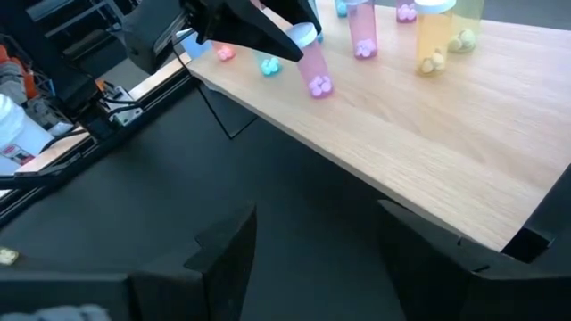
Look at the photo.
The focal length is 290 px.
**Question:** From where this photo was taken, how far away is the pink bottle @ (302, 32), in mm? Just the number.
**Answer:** 225

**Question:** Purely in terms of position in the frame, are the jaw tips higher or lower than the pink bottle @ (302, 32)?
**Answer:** Lower

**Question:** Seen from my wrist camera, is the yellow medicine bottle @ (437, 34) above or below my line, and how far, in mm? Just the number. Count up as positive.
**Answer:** 70

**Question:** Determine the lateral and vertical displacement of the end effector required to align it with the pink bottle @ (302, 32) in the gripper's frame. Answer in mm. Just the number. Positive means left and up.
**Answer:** [-1, 72]

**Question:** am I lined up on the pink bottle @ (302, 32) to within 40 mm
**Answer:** No

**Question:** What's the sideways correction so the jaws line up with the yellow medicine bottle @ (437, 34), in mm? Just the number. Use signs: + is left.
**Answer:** -101

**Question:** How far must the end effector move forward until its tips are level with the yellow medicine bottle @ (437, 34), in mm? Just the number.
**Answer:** 136

